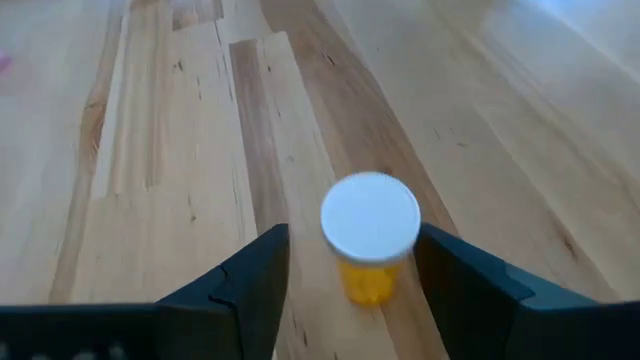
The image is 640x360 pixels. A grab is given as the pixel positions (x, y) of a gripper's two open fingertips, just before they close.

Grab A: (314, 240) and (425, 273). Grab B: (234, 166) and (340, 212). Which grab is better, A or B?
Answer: A

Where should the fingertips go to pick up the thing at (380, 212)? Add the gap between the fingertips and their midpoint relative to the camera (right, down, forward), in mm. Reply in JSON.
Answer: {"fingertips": [[300, 252], [442, 259]], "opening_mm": 47, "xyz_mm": [14, 25, 109]}

